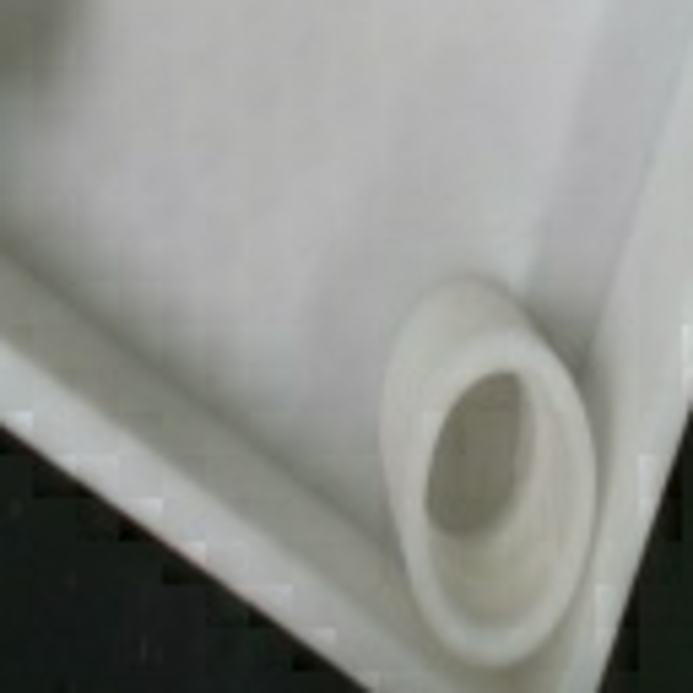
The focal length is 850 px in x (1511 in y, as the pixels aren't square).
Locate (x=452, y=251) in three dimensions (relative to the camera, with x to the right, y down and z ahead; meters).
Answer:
(0.020, -0.010, 0.158)

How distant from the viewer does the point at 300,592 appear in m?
0.13

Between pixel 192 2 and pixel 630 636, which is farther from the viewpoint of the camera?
pixel 630 636

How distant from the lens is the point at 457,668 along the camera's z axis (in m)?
0.14

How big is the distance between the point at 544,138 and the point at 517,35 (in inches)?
0.47

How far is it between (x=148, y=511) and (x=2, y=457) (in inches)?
1.57

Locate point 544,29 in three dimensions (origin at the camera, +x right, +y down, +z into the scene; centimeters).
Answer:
(3.6, -3.3, 15.4)

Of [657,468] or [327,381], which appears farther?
[327,381]

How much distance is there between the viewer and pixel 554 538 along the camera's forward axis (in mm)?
143

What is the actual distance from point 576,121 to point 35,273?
9.8cm

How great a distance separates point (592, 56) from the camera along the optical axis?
0.512 feet

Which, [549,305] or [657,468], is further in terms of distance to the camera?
[549,305]

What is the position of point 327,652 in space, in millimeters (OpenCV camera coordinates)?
(-3, 27, 136)

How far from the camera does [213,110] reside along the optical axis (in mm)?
149

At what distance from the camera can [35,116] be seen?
0.479ft

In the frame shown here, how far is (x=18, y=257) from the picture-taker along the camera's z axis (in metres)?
0.15

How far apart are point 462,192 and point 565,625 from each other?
47mm

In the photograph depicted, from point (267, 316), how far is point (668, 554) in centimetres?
8.8

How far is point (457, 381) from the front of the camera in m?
0.13

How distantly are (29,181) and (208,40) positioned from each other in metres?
0.03

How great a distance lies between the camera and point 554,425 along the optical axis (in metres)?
0.14
